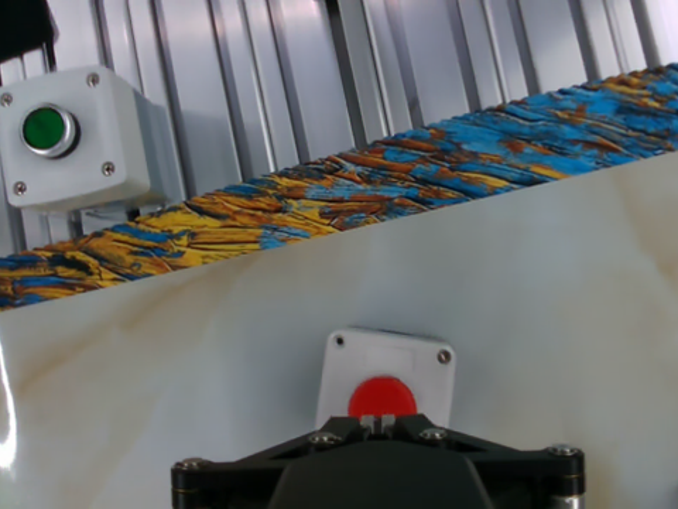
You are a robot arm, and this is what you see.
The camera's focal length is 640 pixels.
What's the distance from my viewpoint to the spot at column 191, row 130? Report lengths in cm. ~44.6 cm
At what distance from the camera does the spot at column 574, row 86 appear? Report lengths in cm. ~41.7 cm
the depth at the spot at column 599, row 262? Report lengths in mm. ~406 mm
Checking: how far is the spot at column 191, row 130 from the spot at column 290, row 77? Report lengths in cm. ~7.7 cm
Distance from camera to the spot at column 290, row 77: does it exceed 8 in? yes
